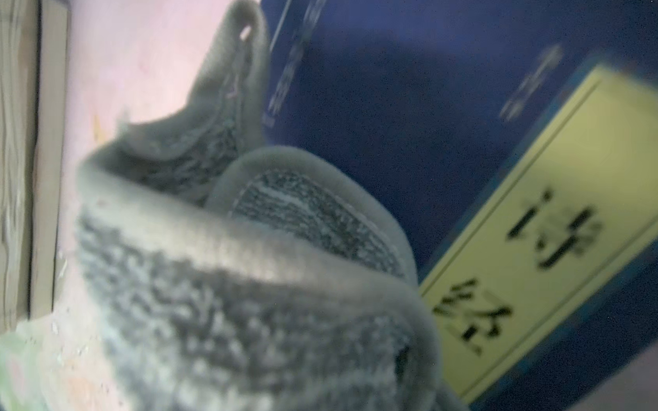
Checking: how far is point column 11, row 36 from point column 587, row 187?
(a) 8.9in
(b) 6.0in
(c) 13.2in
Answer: (a) 8.9in
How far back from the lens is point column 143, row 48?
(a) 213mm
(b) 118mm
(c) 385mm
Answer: (b) 118mm
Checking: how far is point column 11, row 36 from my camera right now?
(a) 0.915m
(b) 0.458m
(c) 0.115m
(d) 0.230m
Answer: (c) 0.115m
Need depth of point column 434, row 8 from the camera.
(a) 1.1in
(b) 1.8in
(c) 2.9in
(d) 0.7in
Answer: (c) 2.9in
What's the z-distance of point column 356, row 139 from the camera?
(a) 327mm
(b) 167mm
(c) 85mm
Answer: (c) 85mm
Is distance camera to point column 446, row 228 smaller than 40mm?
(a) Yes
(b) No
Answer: (b) No
